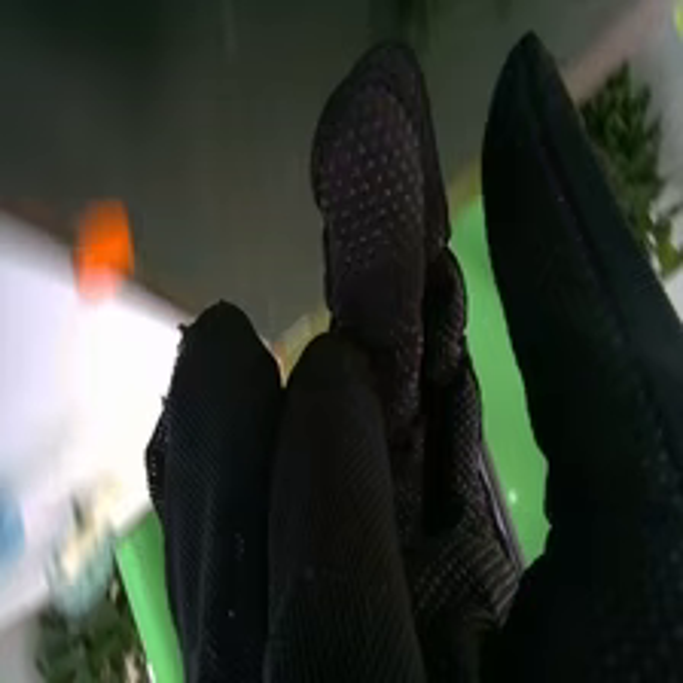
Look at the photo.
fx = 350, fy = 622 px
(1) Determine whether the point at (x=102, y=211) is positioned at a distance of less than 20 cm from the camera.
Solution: yes
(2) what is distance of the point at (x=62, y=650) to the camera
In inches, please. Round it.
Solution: 90 in
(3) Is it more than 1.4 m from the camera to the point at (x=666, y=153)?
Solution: yes
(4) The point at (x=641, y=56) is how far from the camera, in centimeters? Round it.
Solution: 244 cm
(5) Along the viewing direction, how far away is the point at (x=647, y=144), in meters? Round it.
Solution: 2.47 m
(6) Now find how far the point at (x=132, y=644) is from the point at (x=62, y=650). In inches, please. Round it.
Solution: 17 in
